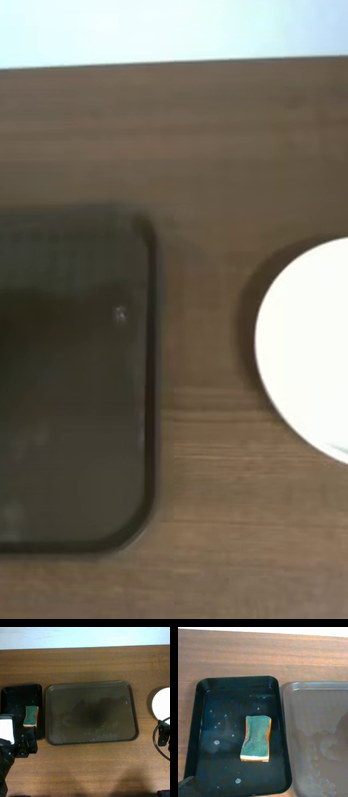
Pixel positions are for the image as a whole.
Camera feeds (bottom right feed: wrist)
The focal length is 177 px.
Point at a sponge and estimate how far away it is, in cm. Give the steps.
Pixel: (257, 738)
Edge pixels: (254, 761), (257, 715)
Apparent span = √((257 - 254)² + (761 - 715)²) = 46 px
Physical span ≈ 9.6 cm
Depth = focal length × physical span / apparent span = 177 × 9.6 / 46 = 36.9 cm
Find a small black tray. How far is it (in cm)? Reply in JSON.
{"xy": [222, 734], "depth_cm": 38.1}
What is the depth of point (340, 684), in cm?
47.6
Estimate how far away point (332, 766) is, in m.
0.371
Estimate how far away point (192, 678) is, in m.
0.453
